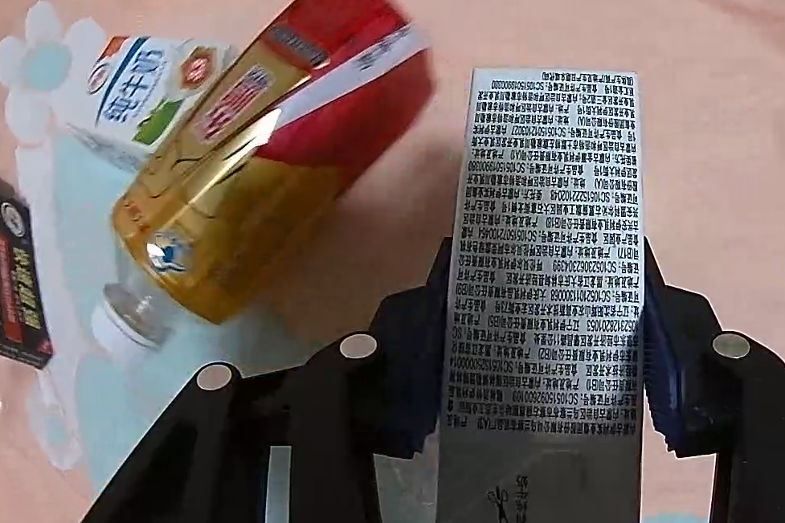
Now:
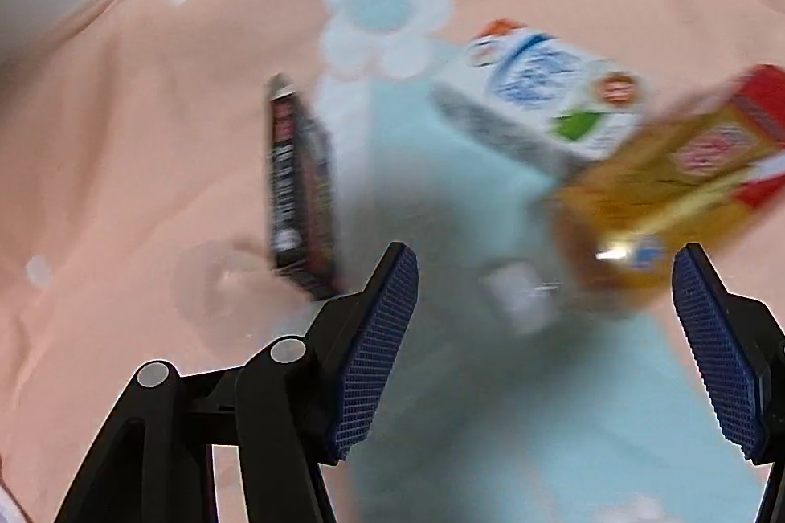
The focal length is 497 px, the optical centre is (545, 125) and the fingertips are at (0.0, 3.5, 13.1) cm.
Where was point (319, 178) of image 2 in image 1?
[20, 250]
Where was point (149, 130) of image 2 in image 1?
out of view
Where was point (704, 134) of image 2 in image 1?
[224, 90]
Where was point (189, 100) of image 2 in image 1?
out of view
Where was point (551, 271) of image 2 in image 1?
[143, 289]
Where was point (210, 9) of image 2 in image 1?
out of view
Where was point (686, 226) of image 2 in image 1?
[203, 207]
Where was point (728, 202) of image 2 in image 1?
[244, 163]
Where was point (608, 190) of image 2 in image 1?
[131, 191]
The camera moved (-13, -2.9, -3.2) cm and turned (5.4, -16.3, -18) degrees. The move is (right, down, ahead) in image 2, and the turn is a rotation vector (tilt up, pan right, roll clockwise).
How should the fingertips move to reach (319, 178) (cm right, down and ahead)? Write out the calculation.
Same point in image 1: (20, 250)
Lens distortion: too large to triangulate
Depth ≈ 25.1 cm
Right of the camera ≈ -12.4 cm
Down from the camera ≈ 2.9 cm
From the fingertips = (right, down, depth) - fingertips = (-12.4, 2.9, 25.1) - (0.0, 3.5, 13.1) = (-12.4, -0.6, 12.0) cm
Between the fingers? no
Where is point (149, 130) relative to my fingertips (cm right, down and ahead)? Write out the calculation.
Same point in image 1: out of view, so can't triangulate
Depth ≈ 22.5 cm
Right of the camera ≈ -23.5 cm
Down from the camera ≈ 0.3 cm
From the fingertips = (right, down, depth) - fingertips = (-23.5, 0.3, 22.5) - (0.0, 3.5, 13.1) = (-23.5, -3.2, 9.4) cm
Between the fingers? no
